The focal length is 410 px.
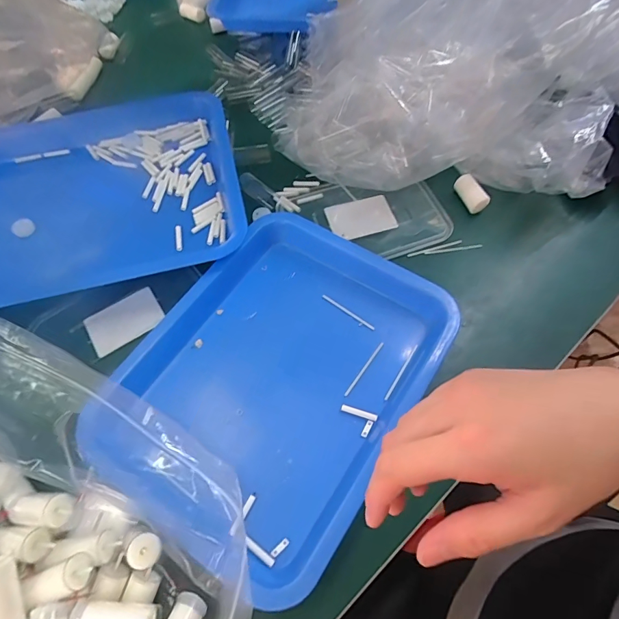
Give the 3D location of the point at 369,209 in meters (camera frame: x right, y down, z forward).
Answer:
(0.066, -0.111, 0.451)

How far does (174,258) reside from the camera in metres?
0.409

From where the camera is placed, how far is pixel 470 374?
22.5 cm

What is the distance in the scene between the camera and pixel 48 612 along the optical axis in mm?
249

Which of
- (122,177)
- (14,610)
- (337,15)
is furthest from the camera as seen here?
(122,177)

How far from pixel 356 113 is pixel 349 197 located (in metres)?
0.088

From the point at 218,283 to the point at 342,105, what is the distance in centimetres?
22.8

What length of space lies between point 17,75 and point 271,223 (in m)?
0.383

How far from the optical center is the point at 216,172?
0.461 metres

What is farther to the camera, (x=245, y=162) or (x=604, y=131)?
(x=245, y=162)

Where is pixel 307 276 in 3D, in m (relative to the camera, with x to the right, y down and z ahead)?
(-0.002, -0.034, 0.411)

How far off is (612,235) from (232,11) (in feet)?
2.263

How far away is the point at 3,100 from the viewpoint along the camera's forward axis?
506mm

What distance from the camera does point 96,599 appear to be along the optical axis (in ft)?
0.857

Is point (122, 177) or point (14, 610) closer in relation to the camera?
point (14, 610)

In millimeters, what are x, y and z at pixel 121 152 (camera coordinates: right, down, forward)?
(-227, -190, 493)

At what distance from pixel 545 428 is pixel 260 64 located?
0.597m

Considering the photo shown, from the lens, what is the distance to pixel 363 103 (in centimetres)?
41.5

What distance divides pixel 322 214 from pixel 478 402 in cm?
30.4

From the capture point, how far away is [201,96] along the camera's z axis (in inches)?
19.19

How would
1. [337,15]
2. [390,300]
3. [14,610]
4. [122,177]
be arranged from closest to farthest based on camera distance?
[14,610], [390,300], [337,15], [122,177]

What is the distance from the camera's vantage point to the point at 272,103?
0.523m

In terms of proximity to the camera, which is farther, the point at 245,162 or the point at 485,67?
the point at 245,162
